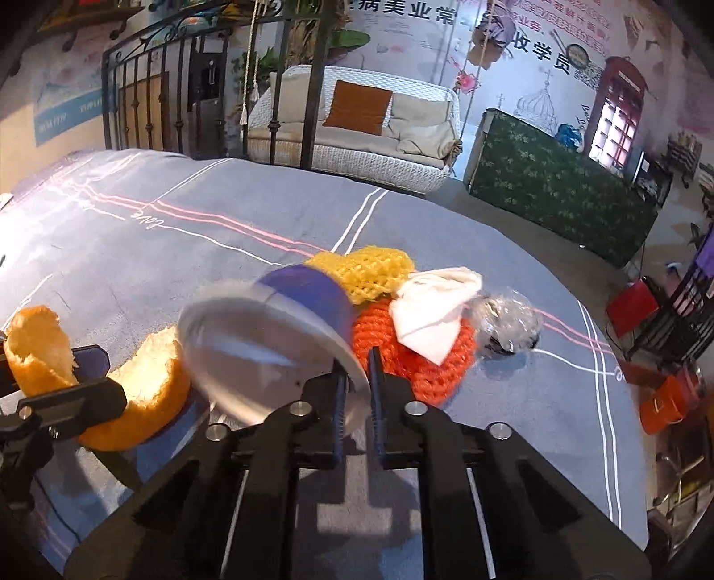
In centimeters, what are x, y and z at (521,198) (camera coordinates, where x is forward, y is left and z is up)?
(177.0, -125.5, 70.7)

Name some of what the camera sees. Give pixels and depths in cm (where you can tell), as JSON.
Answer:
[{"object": "bedspread", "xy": [179, 232], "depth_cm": 25.4}, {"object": "purple plastic cup", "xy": [272, 330]}]

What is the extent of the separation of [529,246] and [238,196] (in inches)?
67.16

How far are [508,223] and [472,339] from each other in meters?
1.879

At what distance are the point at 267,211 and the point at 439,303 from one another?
0.243 metres

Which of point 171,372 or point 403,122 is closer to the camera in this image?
point 171,372

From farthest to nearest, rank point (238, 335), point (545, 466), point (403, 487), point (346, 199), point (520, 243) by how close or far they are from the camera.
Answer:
point (520, 243), point (346, 199), point (403, 487), point (238, 335), point (545, 466)

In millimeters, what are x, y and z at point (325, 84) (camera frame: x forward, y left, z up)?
(1371, 210, 1298)

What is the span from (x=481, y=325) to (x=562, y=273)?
1.629 metres

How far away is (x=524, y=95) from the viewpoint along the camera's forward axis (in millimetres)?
1549

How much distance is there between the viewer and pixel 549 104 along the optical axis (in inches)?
59.36

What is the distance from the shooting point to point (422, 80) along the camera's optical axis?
174.9 centimetres

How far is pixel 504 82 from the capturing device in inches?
60.81

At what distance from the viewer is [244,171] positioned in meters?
0.399

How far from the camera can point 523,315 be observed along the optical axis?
0.185 m

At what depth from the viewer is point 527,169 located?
1.628 metres

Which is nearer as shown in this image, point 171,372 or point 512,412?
point 171,372

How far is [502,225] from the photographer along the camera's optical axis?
5.338ft
